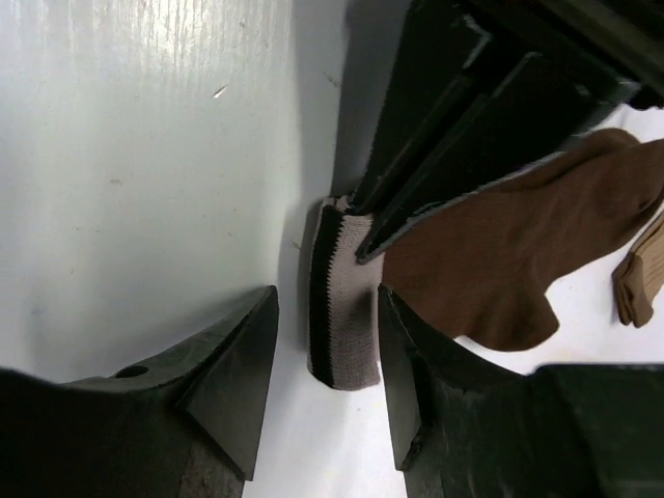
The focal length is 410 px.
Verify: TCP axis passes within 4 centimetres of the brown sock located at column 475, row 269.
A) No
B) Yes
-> A
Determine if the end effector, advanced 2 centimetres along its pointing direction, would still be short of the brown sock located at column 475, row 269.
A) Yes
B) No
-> A
